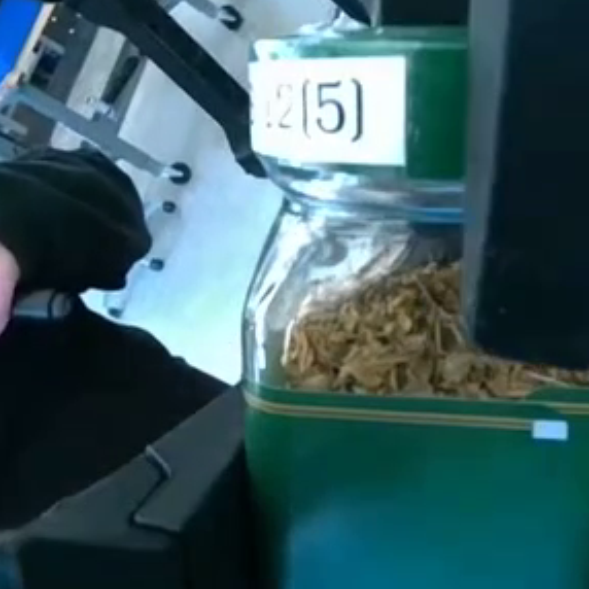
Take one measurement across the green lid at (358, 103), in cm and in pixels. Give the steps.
True span: about 1.3 cm
Opposite edges: (358, 31), (358, 171)
Span in pixels = 171 - 31 = 140 px
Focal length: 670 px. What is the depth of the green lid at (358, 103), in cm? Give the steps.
Depth = focal length * true span / span in pixels = 670 * 1.3 / 140 = 6.2 cm
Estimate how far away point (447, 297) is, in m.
0.069
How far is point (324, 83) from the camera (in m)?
0.065
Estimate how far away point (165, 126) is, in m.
4.430
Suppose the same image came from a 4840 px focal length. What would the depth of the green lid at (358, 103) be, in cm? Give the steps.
Depth = focal length * true span / span in pixels = 4840 * 1.3 / 140 = 44.9 cm
